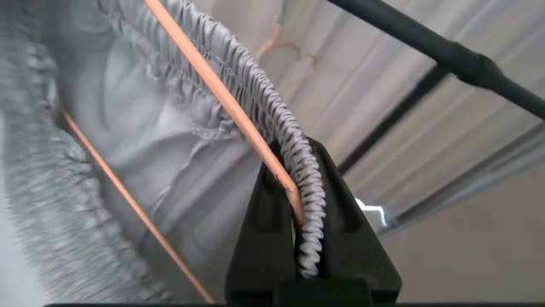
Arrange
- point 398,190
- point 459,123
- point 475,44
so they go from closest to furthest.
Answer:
point 475,44, point 459,123, point 398,190

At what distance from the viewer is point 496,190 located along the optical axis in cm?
109.7

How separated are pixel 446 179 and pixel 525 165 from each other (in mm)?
389

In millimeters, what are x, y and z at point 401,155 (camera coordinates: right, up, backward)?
(636, -16, -1310)

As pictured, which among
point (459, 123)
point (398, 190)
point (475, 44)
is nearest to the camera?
point (475, 44)

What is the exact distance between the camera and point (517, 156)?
1.171 metres

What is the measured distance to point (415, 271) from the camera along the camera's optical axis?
49.83 inches

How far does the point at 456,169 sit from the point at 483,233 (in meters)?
0.380

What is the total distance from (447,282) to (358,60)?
3.226 ft

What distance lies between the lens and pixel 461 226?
1.168 metres

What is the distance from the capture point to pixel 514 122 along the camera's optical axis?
114.5cm

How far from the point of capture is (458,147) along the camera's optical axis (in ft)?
4.132

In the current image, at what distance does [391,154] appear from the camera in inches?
51.44

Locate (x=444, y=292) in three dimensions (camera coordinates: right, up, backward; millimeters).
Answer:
(733, -586, -1120)

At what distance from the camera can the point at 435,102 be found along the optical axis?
1089mm

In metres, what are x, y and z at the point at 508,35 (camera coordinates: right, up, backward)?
(0.808, 0.393, -0.906)

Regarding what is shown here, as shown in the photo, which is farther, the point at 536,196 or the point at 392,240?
the point at 392,240

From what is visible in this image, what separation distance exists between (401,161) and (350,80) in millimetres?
546

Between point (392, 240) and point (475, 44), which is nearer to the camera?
point (475, 44)

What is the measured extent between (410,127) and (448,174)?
1.419 feet

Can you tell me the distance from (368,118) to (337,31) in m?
0.408

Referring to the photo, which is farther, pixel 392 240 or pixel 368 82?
pixel 392 240

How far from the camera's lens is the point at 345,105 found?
1.141m
